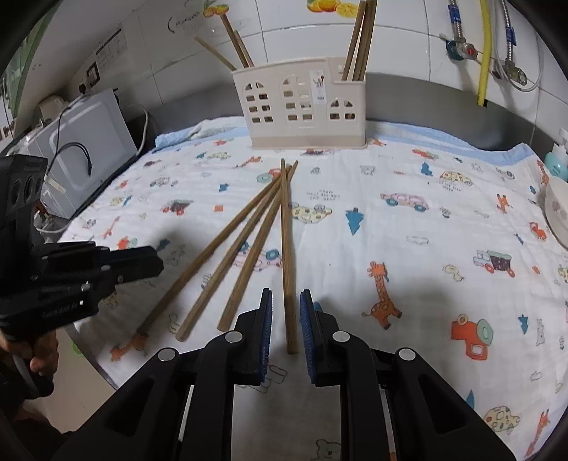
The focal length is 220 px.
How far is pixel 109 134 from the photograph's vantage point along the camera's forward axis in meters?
0.393

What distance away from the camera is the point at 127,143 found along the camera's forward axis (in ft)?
1.524

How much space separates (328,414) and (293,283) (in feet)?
0.319

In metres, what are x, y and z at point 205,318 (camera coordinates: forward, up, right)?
(0.151, -0.059, -0.059)

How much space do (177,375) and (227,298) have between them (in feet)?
0.343

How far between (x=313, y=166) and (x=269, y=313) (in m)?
0.219

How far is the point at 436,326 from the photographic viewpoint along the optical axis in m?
0.116

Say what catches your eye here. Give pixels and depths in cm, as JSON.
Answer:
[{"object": "chopsticks", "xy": [245, 232], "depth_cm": 20.4}, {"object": "holder", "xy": [302, 106], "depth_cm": 26.7}]

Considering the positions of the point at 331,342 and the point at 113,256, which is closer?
the point at 331,342

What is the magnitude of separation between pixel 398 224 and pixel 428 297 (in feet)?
0.255

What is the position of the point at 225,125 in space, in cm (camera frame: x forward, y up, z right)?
(42.0, 25.6, -12.7)

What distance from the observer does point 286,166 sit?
11.13 inches

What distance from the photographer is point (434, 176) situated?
22.9cm

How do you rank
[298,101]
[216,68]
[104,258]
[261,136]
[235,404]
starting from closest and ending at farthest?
[235,404]
[104,258]
[298,101]
[261,136]
[216,68]

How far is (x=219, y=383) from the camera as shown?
0.177 ft

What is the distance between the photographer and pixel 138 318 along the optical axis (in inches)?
6.15

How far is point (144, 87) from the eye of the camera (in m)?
0.413

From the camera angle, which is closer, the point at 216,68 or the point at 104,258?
the point at 104,258
